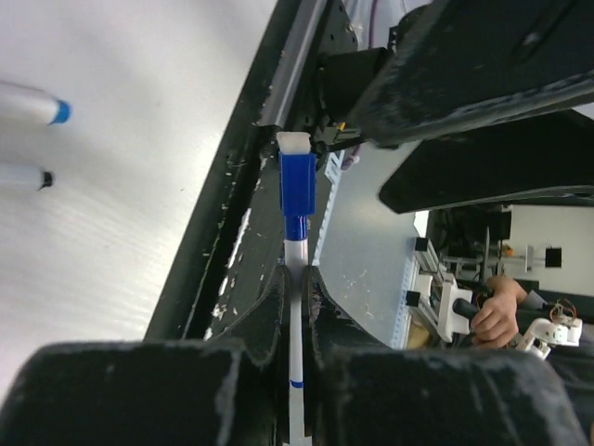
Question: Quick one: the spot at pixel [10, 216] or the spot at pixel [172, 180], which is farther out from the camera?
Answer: The spot at pixel [172, 180].

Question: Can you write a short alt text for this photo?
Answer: A black robot gripper holds a thin white and blue object beside a pale work surface, with a person's hand in the background.

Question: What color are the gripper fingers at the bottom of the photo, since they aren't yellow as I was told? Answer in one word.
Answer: Black

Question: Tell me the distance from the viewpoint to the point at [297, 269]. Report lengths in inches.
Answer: 5.5 inches.

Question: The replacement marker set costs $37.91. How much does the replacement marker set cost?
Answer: The replacement marker set costs $37.91.

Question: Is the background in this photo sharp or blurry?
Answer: The background looks somewhat soft and blurry.

